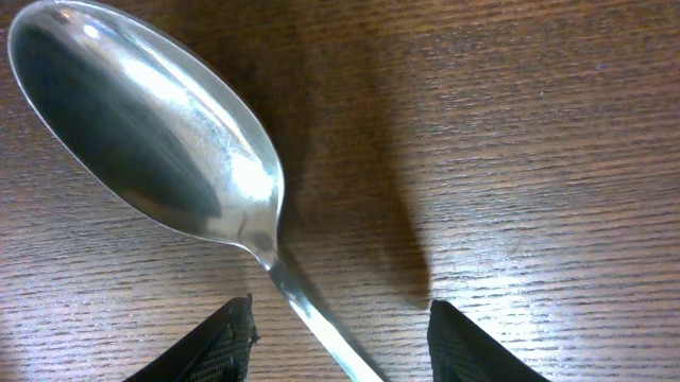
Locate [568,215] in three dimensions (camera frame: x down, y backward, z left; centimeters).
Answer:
(0.7, -9.3, -6.3)

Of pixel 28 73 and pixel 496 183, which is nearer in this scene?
pixel 28 73

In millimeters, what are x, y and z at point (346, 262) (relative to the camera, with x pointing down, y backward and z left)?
(21, -100, -3)

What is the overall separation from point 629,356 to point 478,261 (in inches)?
2.35

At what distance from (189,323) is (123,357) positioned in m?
0.029

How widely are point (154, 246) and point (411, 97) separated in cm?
8.4

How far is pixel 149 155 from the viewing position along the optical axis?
0.265 feet

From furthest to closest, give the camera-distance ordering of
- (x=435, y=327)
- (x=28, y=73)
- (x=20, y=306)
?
(x=20, y=306) → (x=435, y=327) → (x=28, y=73)

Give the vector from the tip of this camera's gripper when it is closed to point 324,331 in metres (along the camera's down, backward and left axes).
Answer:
(0.010, -0.013, 0.004)

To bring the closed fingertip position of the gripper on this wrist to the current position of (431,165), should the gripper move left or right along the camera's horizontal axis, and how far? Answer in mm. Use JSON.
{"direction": "right", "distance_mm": 25}

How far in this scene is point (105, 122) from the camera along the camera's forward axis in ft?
0.248

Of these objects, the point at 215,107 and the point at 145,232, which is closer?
the point at 215,107

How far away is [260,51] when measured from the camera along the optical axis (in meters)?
0.084

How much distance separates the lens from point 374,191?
0.093 metres

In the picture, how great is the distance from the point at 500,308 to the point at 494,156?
0.154 feet

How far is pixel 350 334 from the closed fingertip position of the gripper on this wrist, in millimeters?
18

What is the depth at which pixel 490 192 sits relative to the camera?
0.092 meters

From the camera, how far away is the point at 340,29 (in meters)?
0.081

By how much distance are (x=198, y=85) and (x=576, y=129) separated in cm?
9.1

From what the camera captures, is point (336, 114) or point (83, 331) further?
point (83, 331)

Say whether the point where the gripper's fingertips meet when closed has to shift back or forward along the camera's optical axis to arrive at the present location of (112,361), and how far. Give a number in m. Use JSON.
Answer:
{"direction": "forward", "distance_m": 0.020}

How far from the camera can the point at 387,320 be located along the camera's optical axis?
10.6cm

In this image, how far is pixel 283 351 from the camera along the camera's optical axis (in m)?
0.111

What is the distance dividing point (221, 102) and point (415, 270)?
0.226ft

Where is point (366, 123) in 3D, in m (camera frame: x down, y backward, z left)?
(-0.017, -0.088, -0.007)

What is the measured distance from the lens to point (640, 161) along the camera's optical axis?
0.088m

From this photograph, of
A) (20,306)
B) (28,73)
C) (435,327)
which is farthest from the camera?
(20,306)
